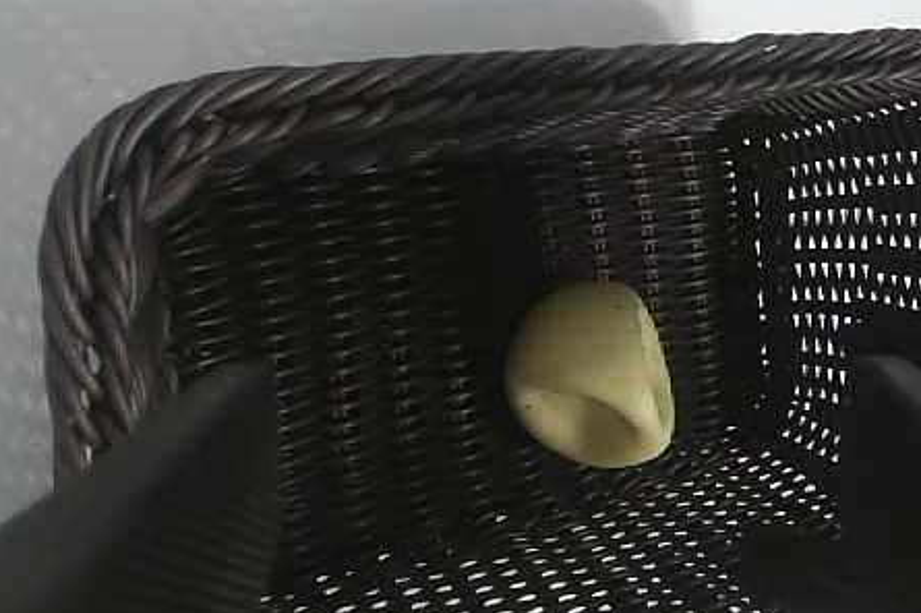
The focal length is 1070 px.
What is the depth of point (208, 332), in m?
0.312
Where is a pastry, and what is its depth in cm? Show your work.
Pixel: (590, 375)
Edges: (562, 289), (610, 467)
Apparent span = √((610 − 562)² + (467 − 289)²) = 184 px
True span ≈ 6.0 cm
Distance from the camera = focal length × true span ÷ apparent span = 1070 × 6.0 ÷ 184 = 34.9 cm
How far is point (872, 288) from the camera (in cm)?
37.7
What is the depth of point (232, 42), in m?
0.313
